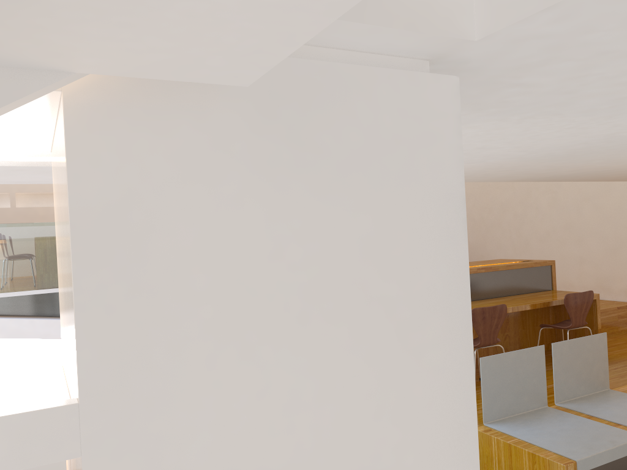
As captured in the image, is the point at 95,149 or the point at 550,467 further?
the point at 550,467

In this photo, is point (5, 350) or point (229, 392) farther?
point (5, 350)

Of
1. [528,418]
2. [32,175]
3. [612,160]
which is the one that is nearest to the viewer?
[32,175]

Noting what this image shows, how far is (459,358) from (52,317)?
6.69 metres

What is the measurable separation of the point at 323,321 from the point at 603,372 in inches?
122

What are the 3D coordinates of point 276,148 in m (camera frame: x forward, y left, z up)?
(0.58, 0.04, 0.09)

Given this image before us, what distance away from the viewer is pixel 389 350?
642mm

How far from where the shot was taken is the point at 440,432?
2.21ft

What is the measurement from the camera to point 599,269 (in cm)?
683

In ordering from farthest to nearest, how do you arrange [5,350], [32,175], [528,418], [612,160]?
[5,350] > [528,418] > [612,160] > [32,175]

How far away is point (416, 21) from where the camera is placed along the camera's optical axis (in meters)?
0.61

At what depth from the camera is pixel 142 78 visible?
519 millimetres

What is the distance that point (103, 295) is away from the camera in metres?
0.50

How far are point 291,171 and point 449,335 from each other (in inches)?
11.5

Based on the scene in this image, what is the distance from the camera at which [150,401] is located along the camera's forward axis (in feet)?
1.69

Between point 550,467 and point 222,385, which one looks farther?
point 550,467

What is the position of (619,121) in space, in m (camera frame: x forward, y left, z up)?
(1.25, -0.71, 0.26)

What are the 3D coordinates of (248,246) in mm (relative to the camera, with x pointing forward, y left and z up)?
(564, 67, -12)

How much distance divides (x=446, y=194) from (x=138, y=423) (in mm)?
440

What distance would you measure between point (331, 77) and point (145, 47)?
0.86 ft

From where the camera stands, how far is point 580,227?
23.1ft

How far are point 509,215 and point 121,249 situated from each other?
8186 mm

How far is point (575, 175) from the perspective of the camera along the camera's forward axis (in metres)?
2.69
